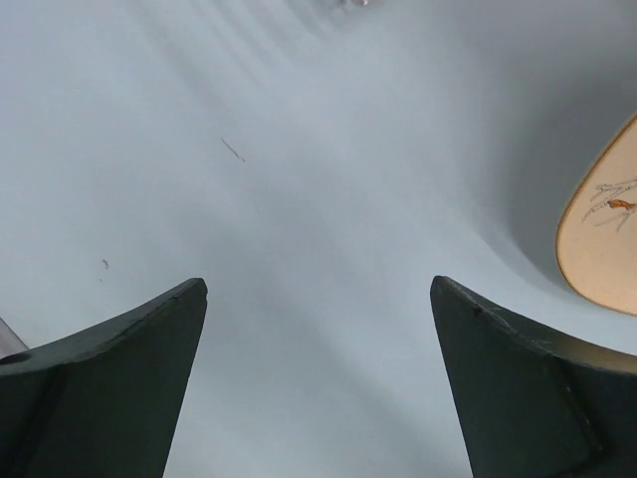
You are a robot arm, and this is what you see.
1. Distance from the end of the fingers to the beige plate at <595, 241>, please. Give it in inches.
7.7 in
